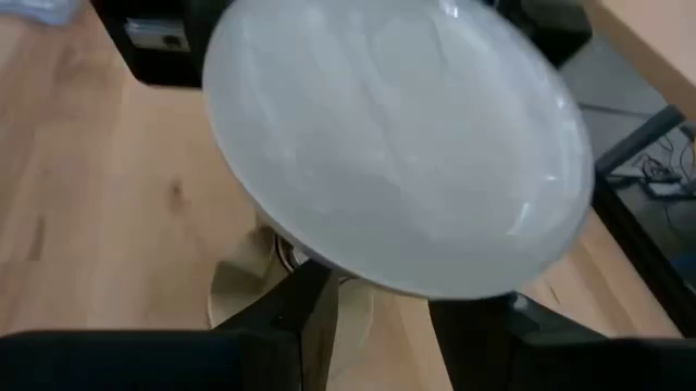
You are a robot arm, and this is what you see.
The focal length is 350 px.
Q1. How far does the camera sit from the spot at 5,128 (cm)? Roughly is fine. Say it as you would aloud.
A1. Twenty centimetres

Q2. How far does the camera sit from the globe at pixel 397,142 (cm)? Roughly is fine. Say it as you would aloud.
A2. Seven centimetres

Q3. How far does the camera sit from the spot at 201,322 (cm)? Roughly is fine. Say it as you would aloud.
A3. Eighteen centimetres

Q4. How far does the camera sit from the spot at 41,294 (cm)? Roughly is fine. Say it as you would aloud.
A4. Sixteen centimetres

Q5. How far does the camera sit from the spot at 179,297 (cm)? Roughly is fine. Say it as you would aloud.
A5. Eighteen centimetres

